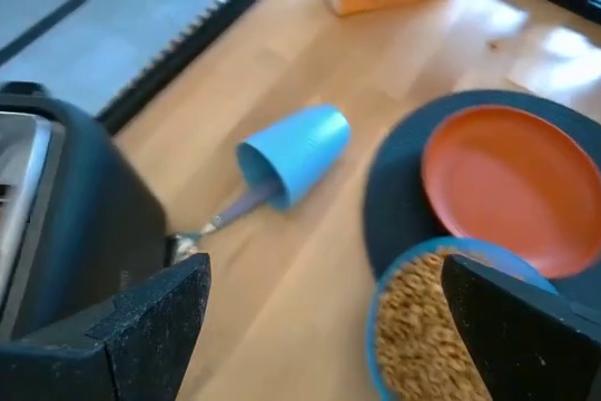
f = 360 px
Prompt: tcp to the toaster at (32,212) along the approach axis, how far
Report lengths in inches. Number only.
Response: 2.6

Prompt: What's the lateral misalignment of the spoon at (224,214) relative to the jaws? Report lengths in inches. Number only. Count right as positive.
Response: -3.2

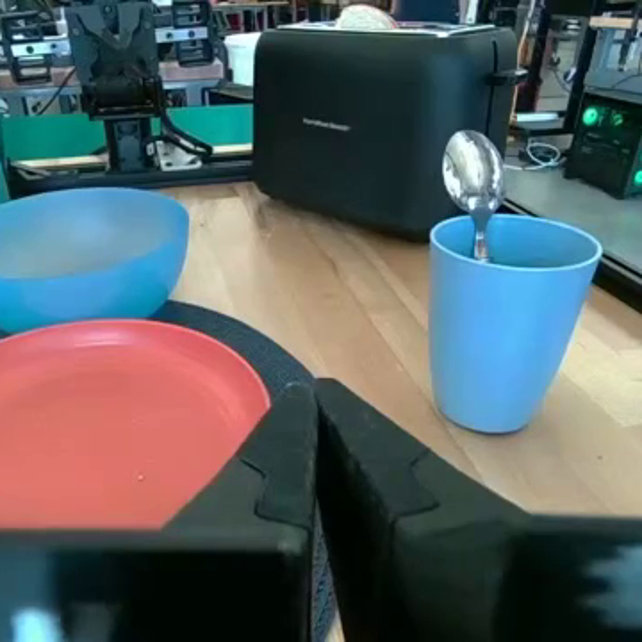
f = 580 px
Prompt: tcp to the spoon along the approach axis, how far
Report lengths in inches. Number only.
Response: 9.1

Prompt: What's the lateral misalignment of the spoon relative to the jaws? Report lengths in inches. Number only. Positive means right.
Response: +4.6

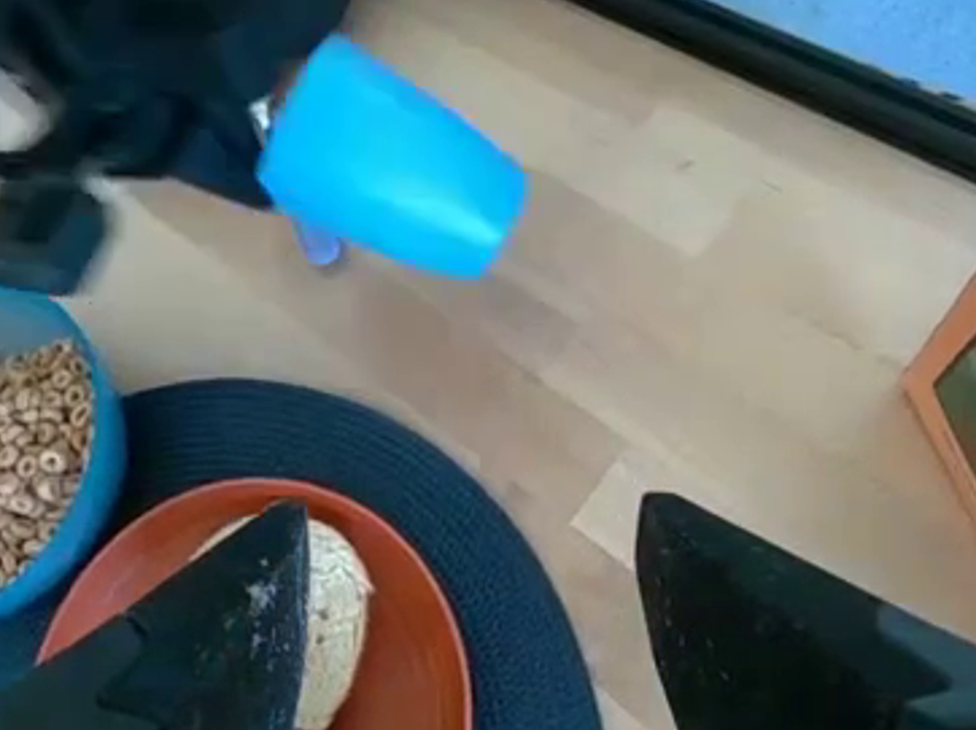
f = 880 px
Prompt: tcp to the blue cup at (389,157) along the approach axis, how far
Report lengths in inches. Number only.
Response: 10.7

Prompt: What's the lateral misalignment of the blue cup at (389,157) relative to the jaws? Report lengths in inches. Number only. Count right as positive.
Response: -0.5

